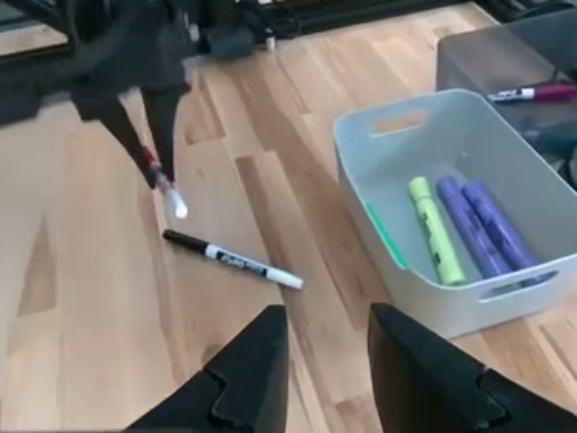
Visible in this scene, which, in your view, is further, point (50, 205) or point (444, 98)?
point (50, 205)

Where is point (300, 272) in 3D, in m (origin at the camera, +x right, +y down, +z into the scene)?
(0.010, 0.048, 0.424)

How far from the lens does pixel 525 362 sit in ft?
1.17

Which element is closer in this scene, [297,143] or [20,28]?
[297,143]

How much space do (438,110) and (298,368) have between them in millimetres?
258

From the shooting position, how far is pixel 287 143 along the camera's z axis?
0.54 meters

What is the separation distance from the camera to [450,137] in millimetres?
471

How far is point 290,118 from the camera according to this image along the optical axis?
57.2 cm

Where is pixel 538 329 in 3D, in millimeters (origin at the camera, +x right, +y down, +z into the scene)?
(189, 86, 376)

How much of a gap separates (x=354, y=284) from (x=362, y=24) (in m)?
0.45

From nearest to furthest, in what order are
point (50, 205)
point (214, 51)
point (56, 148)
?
point (50, 205) < point (56, 148) < point (214, 51)

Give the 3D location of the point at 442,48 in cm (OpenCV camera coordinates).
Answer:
(15.2, -16.4, 50.0)

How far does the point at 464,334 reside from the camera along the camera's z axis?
0.38m

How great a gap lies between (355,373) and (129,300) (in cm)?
19.4

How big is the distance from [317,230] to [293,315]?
0.09 meters

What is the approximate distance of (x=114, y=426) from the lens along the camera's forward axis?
0.34 metres

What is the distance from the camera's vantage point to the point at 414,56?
64.6 cm

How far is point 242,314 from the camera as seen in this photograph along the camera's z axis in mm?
399

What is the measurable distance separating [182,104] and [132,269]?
0.24 meters

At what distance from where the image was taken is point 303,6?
0.73m

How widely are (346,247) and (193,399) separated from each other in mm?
381

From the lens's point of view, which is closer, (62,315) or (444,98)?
(62,315)

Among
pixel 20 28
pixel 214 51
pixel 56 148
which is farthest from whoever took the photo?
pixel 20 28
